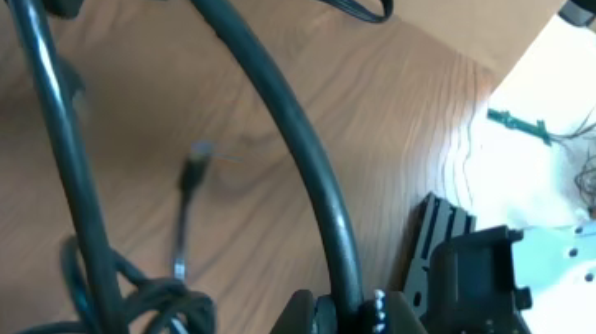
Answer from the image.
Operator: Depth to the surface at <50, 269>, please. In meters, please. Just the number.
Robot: 0.417
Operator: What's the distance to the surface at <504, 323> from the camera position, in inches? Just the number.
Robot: 12.3
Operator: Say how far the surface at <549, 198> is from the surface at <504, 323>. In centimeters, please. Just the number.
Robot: 202.0
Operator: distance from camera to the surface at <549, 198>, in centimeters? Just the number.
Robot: 211.6
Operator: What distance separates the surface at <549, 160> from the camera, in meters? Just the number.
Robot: 2.294
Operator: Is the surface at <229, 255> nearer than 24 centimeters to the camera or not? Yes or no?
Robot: No.
